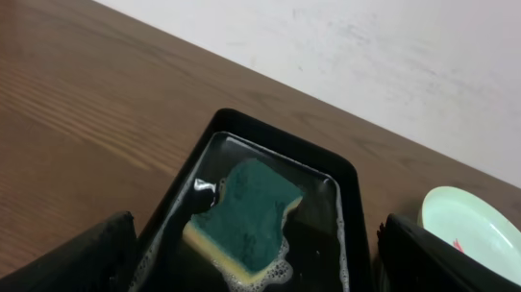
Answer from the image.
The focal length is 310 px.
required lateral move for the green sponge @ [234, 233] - Left.
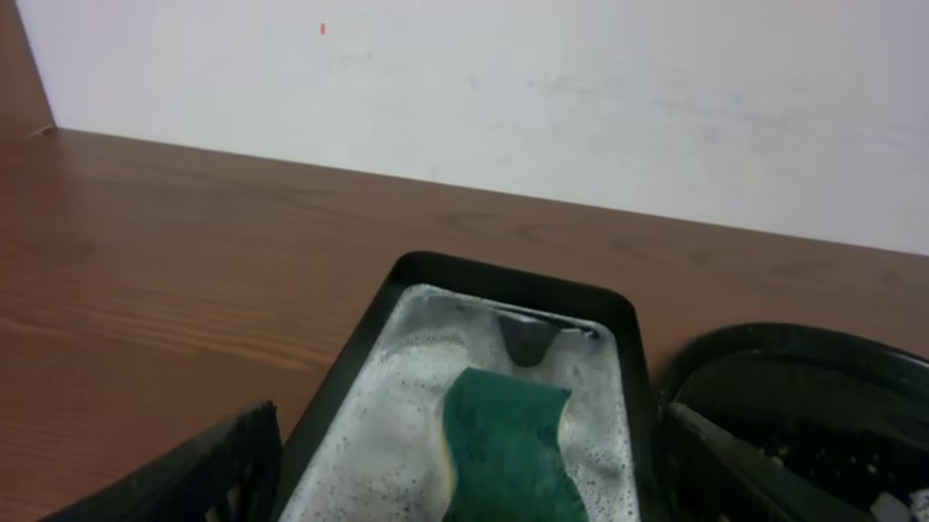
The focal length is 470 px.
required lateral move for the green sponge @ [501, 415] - Right.
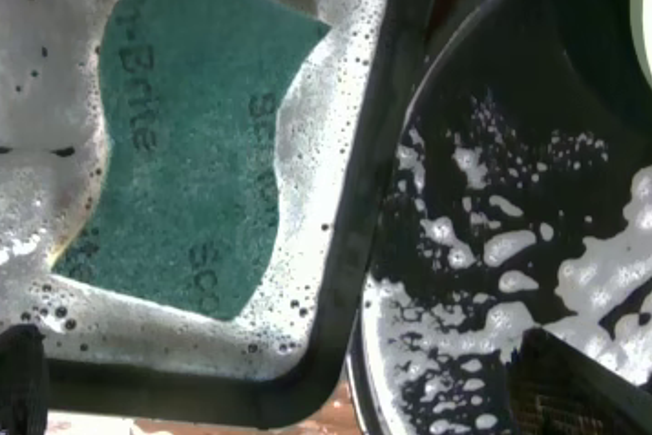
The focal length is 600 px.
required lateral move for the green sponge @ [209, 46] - Left.
